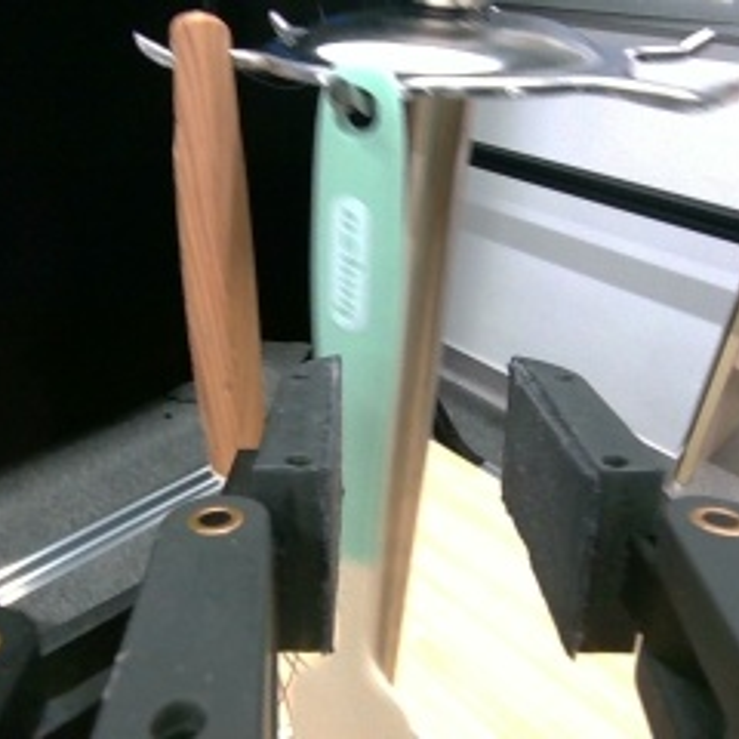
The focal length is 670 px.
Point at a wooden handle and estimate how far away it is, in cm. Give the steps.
Position in the image: (217, 247)
Edge pixels: (178, 246), (249, 240)
Apparent size = √((249 - 178)² + (246 - 240)²) = 71 px
True size ≈ 1.8 cm
Depth = focal length · true size / apparent size = 670 · 1.8 / 71 = 17.0 cm
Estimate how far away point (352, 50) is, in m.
0.143
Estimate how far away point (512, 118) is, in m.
1.484
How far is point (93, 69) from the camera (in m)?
1.145
